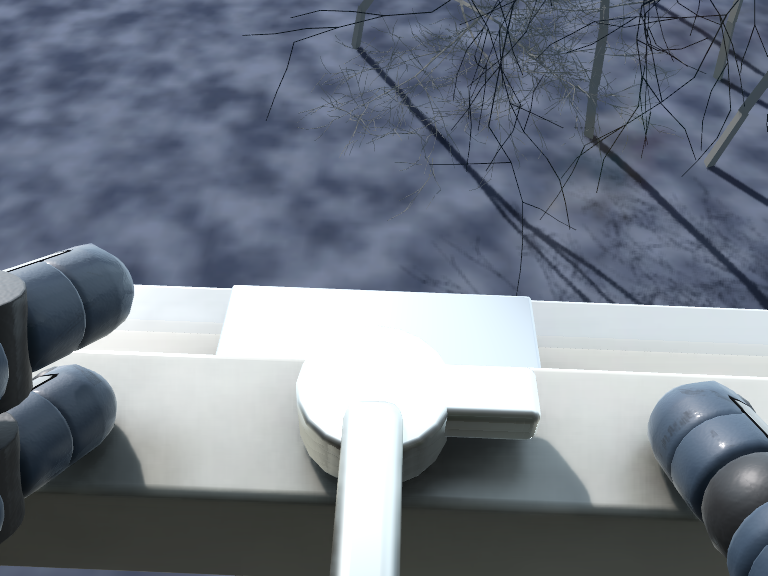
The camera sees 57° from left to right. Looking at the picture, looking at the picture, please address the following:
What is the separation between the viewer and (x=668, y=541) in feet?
0.429

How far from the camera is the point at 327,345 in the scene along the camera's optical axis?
0.131m

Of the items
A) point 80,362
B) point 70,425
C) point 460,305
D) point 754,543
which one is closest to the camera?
point 754,543

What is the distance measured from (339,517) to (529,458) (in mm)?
42

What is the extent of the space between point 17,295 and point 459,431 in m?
0.073

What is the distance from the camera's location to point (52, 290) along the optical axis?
105 millimetres

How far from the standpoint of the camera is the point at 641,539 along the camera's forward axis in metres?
0.130

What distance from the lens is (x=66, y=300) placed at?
0.106m

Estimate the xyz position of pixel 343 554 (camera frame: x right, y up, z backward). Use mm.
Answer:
(-6, -37, -100)

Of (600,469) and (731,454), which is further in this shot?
(600,469)

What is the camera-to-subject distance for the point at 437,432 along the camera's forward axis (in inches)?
4.73

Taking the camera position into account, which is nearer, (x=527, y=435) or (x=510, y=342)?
(x=527, y=435)

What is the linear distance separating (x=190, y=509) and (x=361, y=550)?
0.042 metres

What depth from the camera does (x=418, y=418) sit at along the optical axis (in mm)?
121

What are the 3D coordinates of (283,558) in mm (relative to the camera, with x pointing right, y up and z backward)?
(-20, -54, -142)

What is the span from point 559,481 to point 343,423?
41 mm

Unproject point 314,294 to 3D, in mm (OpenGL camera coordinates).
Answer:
(-17, -2, -170)

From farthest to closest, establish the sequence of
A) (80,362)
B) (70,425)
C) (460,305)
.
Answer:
(460,305) → (80,362) → (70,425)

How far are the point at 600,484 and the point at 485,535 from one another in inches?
0.90

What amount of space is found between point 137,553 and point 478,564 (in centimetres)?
6.8

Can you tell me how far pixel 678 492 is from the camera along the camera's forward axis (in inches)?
4.98

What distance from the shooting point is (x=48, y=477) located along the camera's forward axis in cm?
11.4
